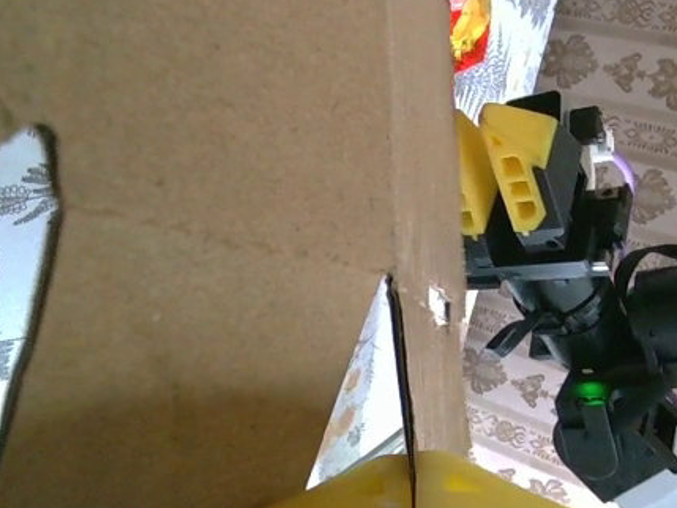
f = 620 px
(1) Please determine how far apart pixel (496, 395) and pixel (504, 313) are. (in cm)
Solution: 11.3 cm
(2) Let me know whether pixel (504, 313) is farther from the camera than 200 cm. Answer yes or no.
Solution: No
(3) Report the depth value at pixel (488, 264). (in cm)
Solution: 32.3 cm
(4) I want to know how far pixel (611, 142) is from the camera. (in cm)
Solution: 35.7 cm
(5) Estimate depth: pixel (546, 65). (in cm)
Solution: 76.5 cm
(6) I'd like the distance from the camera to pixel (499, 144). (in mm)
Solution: 284 mm
